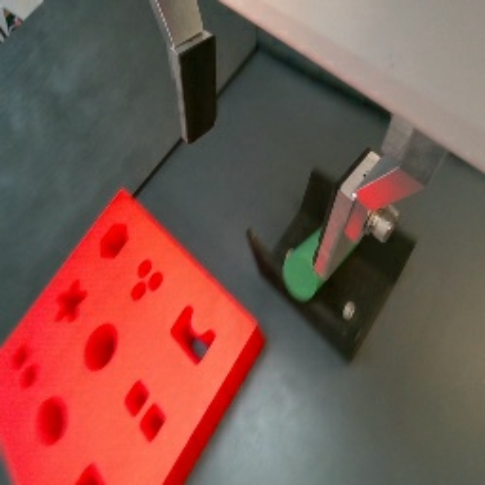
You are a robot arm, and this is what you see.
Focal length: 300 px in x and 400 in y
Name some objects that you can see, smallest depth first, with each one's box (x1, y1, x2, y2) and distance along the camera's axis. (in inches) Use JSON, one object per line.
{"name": "red shape sorting board", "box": [0, 191, 263, 485], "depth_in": 11.5}
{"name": "black metal bracket", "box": [248, 171, 415, 360], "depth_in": 11.7}

